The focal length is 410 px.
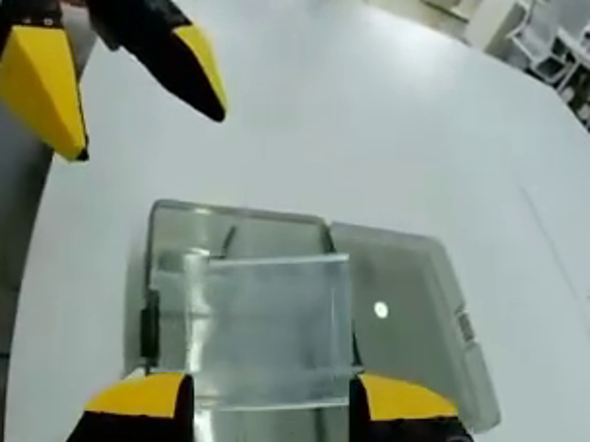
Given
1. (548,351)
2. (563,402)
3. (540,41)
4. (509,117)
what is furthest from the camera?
(540,41)

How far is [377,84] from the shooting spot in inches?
21.33

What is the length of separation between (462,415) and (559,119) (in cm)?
92.4

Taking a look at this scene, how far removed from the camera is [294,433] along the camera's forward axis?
0.225 meters

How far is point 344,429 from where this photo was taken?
23.4cm

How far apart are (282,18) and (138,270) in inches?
18.67

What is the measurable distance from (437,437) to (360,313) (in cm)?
18.9

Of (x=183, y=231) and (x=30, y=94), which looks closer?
(x=30, y=94)

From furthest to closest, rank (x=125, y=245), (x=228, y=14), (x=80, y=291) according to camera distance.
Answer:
1. (x=228, y=14)
2. (x=125, y=245)
3. (x=80, y=291)

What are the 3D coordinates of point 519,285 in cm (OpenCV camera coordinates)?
(24.0, 7.2, 39.0)

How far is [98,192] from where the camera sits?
0.904ft

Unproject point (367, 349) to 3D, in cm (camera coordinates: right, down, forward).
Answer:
(4.6, 8.2, 24.8)

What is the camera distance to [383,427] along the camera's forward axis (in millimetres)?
81

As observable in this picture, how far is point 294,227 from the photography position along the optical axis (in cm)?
27.3

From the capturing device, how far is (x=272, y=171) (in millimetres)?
357

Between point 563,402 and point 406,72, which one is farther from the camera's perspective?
point 406,72

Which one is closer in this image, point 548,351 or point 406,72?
point 548,351

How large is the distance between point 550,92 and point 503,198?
794 millimetres

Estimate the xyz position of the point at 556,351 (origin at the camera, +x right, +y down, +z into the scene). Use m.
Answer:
(0.273, 0.141, 0.351)

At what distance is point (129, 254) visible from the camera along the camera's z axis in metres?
0.258

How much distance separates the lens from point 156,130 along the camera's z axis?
0.335 m

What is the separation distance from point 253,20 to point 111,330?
0.474 meters

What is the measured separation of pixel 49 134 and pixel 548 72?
3727 mm
